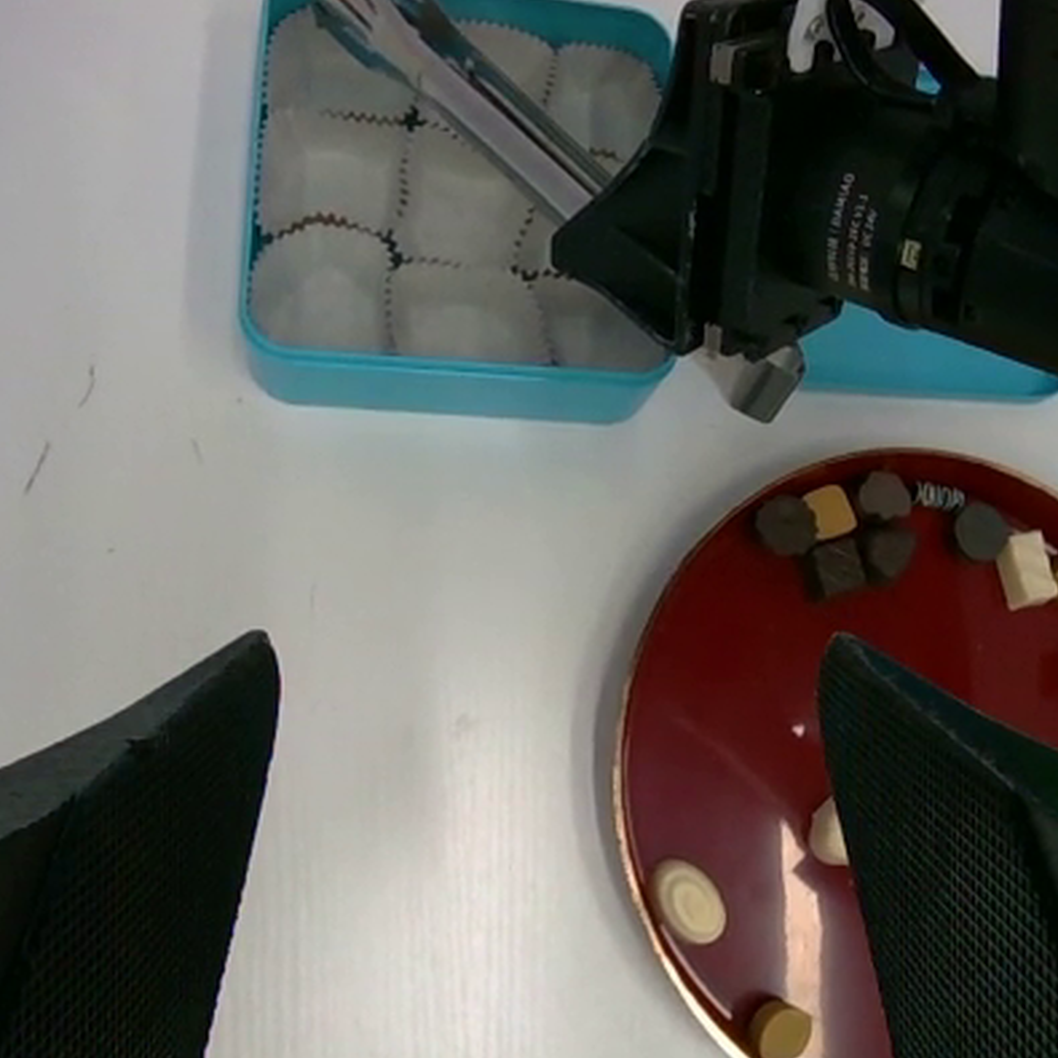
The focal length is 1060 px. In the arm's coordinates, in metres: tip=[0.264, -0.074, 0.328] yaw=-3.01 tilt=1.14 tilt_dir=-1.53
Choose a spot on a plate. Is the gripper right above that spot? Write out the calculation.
Plate: pixel (719, 756)
Going straight down, the gripper lands at: (412, 757)
Gap right in the image ~ 0.135 m
Gap up in the image ~ 0.001 m
Image right, in the arm's axes = (cos(yaw), sin(yaw)) = (cos(-3.01), sin(-3.01)) = (-0.991, -0.131)
Image up, in the arm's axes = (-sin(yaw), cos(yaw)) = (0.131, -0.991)
Move = gap right * image right + gap up * image up = 0.135 * (-0.991, -0.131) + 0.001 * (0.131, -0.991) = (-0.134, -0.019) m
Target = tip + move = (0.264, -0.074) + (-0.134, -0.019) = (0.130, -0.093) m
Distance to move = sqrt((-0.134)**2 + (-0.019)**2) = 0.135 m
Lined up (within 0.02 m)? 0.135 >= 0.02, so no
